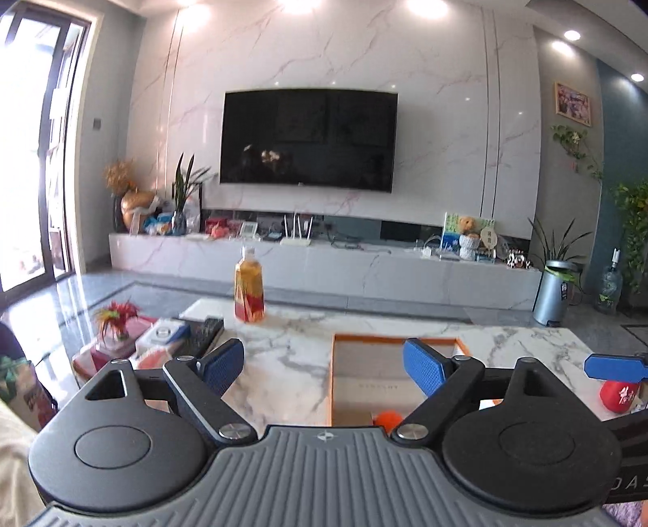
depth reading for the point at (183, 211): 2.1 m
depth reading for the point at (299, 348): 0.6 m
depth reading for the point at (538, 155): 1.7 m
depth reading for the point at (519, 101): 1.6 m
depth reading for the point at (209, 58): 1.8 m
depth reading for the point at (487, 265): 1.8 m
the point at (393, 24) camera distance: 1.6 m
